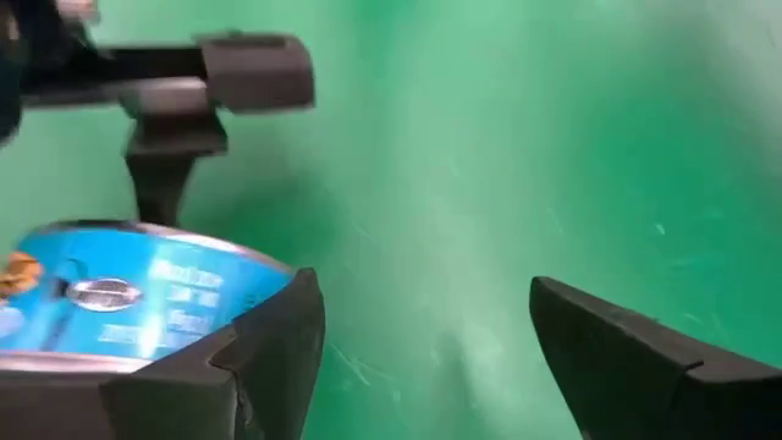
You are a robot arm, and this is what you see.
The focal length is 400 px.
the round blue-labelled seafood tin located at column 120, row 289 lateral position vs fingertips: left 0.076 meters
